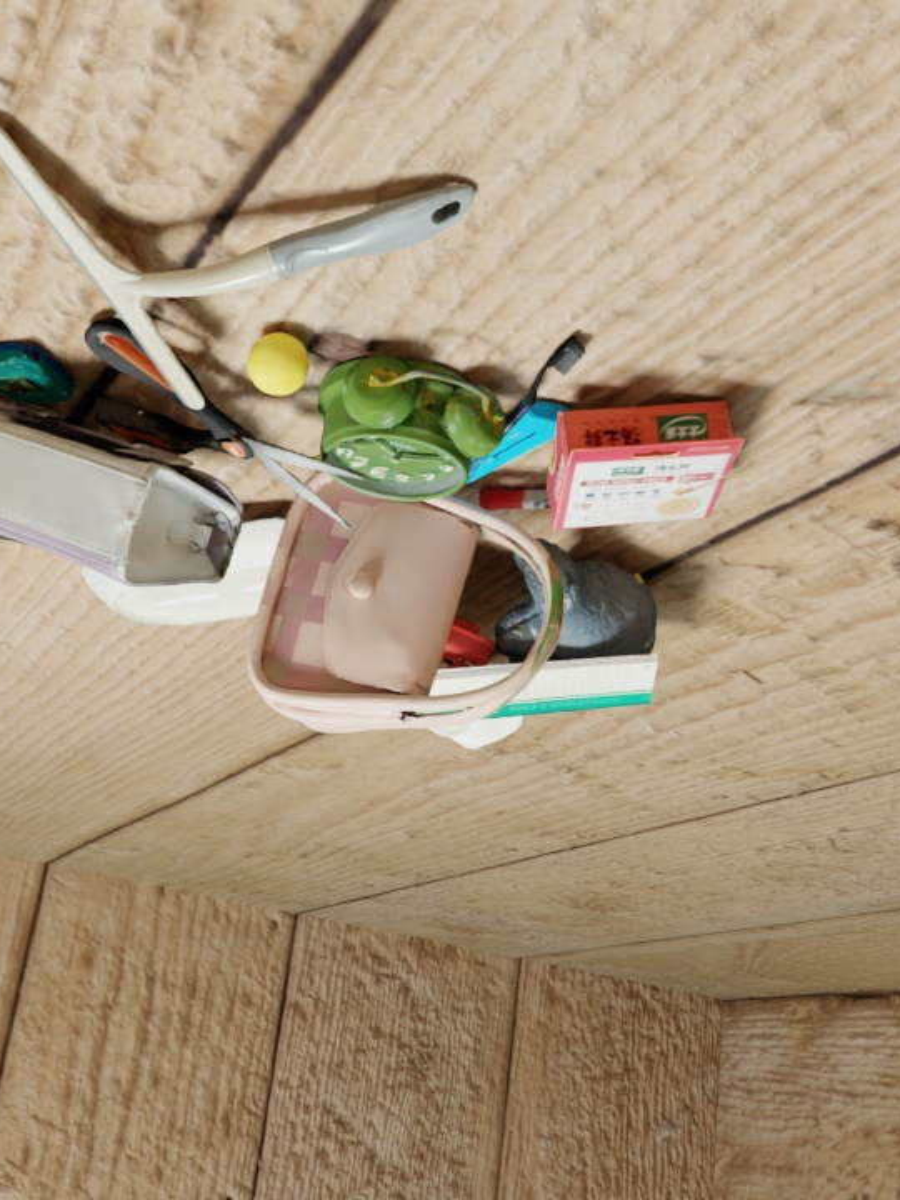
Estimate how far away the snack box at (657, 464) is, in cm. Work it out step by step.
Opposite edges: (549, 467), (738, 454)
Physical size parallel to the image plane: about 12.7 cm
Apparent size = sqrt((738 - 549)^2 + (467 - 454)^2) = 189 px
Focal length: about 1530 px
Depth = focal length * physical size / apparent size = 1530 * 12.7 / 189 = 102.8 cm
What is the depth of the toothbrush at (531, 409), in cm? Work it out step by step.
Opposite edges: (581, 334), (470, 482)
Physical size parallel to the image plane: about 12.4 cm
Apparent size = sqrt((581 - 470)^2 + (482 - 334)^2) = 185 px
Depth = focal length * physical size / apparent size = 1530 * 12.4 / 185 = 102.6 cm
